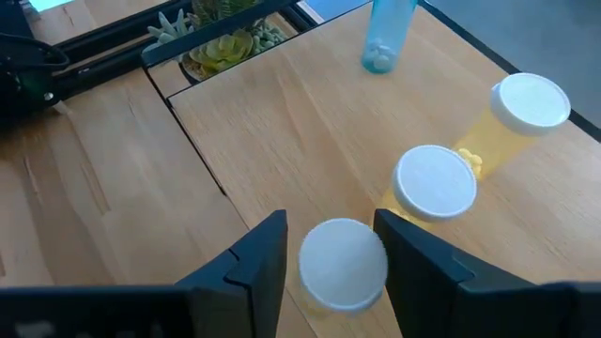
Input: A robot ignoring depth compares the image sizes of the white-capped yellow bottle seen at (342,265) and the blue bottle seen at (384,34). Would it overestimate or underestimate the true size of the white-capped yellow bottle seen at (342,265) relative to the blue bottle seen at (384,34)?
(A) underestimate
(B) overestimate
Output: (B)
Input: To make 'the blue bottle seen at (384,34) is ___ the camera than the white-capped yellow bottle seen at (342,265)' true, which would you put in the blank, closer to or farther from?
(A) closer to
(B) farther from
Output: (B)
